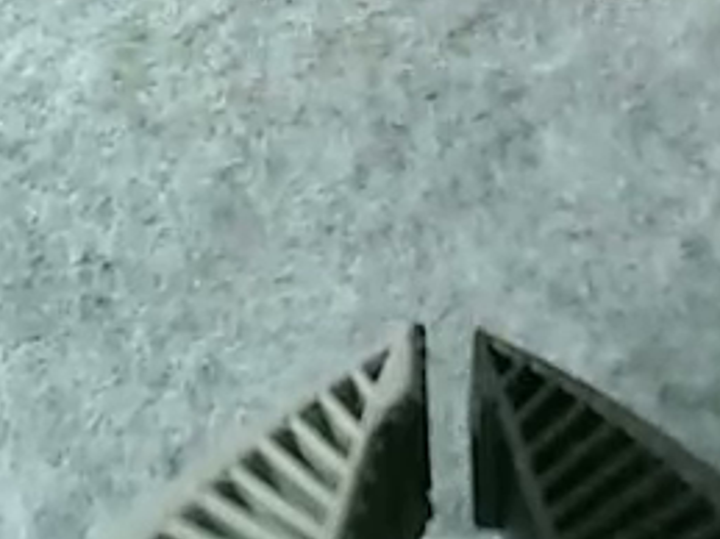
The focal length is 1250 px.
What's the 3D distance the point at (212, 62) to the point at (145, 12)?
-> 2.0 cm
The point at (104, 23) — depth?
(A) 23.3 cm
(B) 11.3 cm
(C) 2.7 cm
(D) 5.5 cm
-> (A)
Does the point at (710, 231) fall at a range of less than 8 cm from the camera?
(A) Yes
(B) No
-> (B)
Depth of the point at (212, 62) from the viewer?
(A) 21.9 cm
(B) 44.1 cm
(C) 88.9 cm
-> (A)
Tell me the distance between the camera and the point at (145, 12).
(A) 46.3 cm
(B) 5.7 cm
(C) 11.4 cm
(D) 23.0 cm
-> (D)
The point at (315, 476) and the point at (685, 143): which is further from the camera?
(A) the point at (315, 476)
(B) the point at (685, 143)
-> (B)
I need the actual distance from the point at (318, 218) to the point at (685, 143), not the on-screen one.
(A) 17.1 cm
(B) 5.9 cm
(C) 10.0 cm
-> (B)
